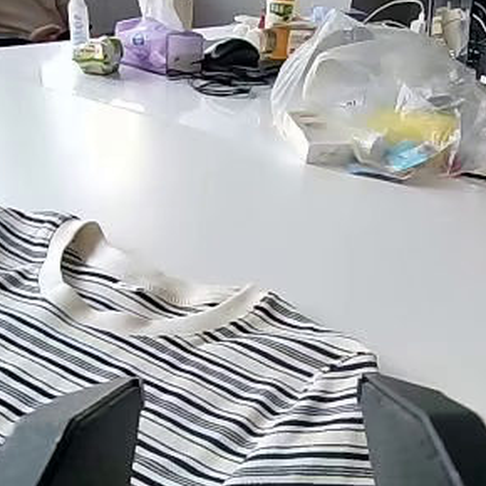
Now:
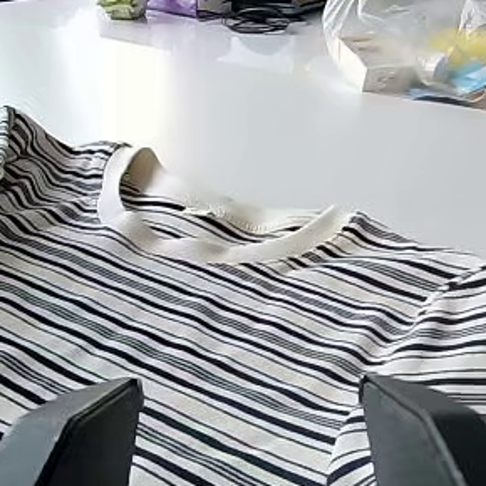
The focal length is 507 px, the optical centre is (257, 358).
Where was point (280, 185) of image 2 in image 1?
[212, 256]
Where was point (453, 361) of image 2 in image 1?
[321, 436]
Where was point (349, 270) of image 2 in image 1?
[252, 347]
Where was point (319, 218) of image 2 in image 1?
[236, 296]
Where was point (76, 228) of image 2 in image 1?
[16, 296]
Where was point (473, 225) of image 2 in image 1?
[376, 303]
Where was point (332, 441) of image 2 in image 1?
out of view
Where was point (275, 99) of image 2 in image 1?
[224, 168]
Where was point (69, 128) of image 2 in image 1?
[26, 190]
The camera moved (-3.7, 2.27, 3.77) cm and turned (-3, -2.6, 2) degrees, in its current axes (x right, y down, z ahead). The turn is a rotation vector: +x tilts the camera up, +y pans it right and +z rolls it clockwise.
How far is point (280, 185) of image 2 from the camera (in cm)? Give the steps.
In image 1: (212, 256)
Lens distortion: small
Without the rotation = (212, 256) rotated by (3, 2.6, -2) degrees = (231, 230)
Shift in x = 231 − 280 = -49 px
Pixels from centre = 231 − 257 = -26 px
Depth = (focal length × move right − pixels from centre × move ahead) / shift = (507 × (-3.7) − (-26) × 3.77) / (-49) = (-1875.9 − (-98.02)) / (-49) = -1777.88 / (-49) = 36.3 cm
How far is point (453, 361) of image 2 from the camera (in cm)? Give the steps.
In image 1: (321, 436)
Lens distortion: small
Without the rotation = (321, 436) rotated by (3, 2.6, -2) degrees = (346, 407)
Shift in x = 346 − 453 = -107 px
Pixels from centre = 346 − 257 = 89 px
Depth = (focal length × move right − pixels from centre × move ahead) / shift = (507 × (-3.7) − 89 × 3.77) / (-107) = (-1875.9 − 335.53) / (-107) = -2211.43 / (-107) = 20.7 cm
